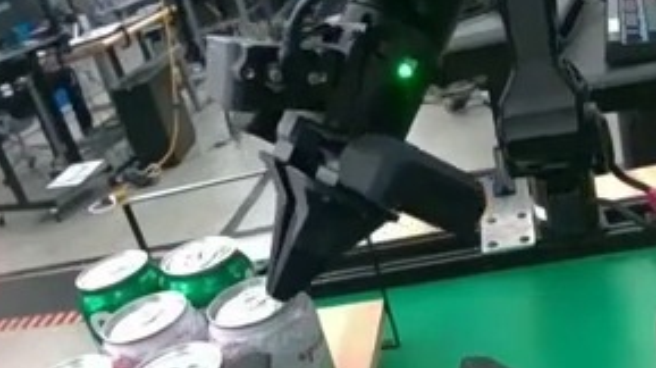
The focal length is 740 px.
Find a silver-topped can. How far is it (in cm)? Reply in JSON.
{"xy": [160, 321], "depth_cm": 43.2}
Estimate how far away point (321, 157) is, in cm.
37.4
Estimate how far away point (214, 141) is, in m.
4.638
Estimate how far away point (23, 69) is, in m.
4.152
